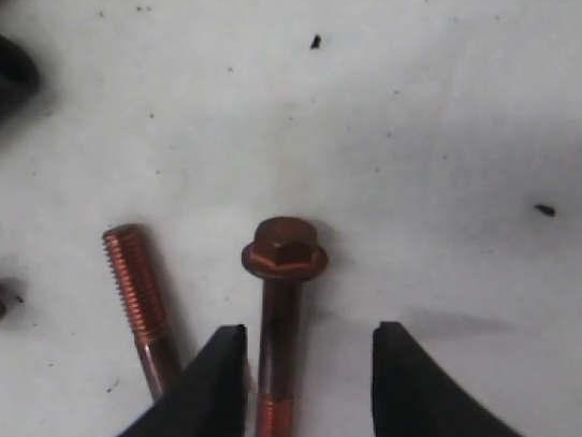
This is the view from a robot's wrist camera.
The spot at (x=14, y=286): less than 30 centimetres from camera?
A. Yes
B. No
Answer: A. Yes
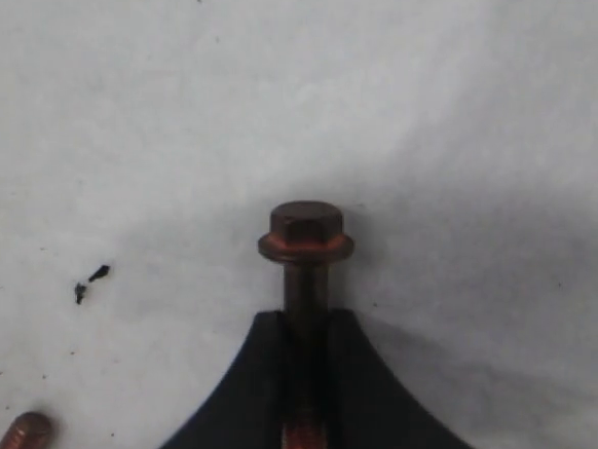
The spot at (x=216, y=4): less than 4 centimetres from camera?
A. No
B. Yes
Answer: A. No
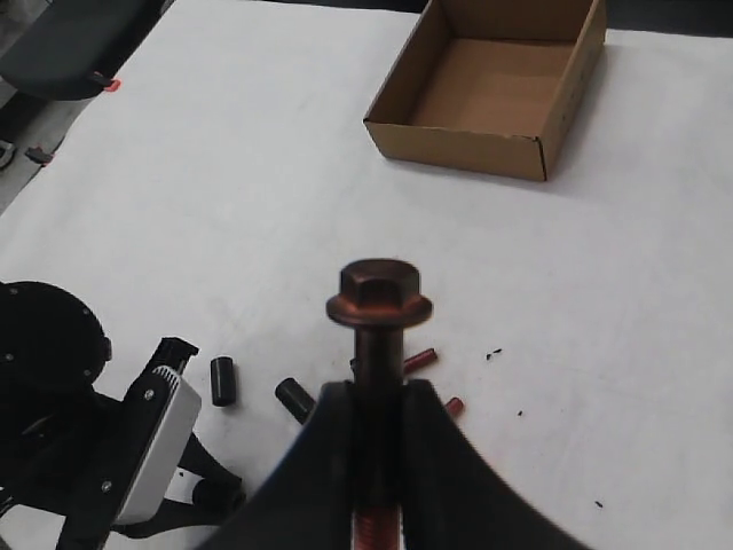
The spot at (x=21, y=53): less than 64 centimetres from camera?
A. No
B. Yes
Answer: A. No
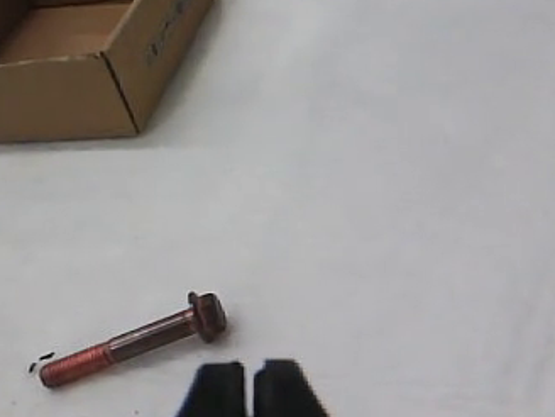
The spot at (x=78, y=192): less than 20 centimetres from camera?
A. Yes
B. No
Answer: B. No
